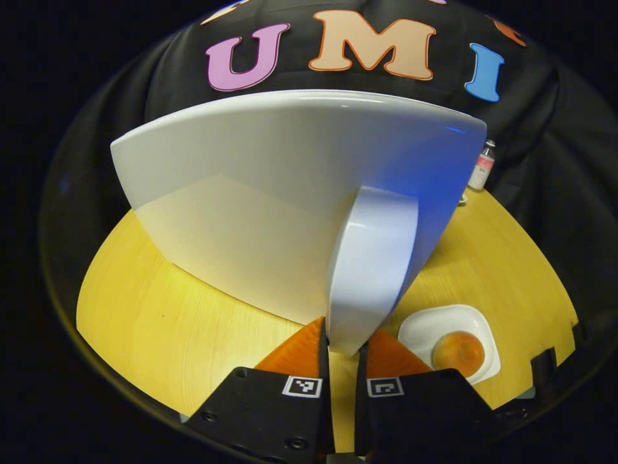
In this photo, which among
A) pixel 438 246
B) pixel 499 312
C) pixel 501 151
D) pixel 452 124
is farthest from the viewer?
pixel 501 151

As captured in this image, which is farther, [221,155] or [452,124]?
[221,155]

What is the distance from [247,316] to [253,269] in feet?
0.408

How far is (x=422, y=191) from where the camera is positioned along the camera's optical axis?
0.223 feet

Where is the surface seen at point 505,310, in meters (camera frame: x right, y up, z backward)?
(0.289, -0.137, -0.179)

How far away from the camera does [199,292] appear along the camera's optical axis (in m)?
0.262

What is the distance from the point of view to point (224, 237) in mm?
136

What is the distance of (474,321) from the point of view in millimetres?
181

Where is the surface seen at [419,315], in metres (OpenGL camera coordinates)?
(0.131, -0.118, -0.206)

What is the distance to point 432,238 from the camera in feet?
0.263

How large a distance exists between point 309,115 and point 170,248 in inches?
9.39

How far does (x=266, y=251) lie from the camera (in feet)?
0.415

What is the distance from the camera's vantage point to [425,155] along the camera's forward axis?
58 millimetres

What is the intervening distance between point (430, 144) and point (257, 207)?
85 mm

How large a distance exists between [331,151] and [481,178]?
0.575 metres

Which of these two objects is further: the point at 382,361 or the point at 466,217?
the point at 466,217

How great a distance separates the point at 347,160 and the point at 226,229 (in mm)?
93

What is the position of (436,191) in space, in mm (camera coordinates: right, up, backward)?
(48, 18, -66)

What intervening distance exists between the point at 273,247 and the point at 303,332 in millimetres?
62

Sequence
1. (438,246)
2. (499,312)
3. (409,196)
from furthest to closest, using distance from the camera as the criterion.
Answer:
(438,246)
(499,312)
(409,196)

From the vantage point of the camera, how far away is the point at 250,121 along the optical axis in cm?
7.4

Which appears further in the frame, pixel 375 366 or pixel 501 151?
pixel 501 151

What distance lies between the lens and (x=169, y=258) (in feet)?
0.810
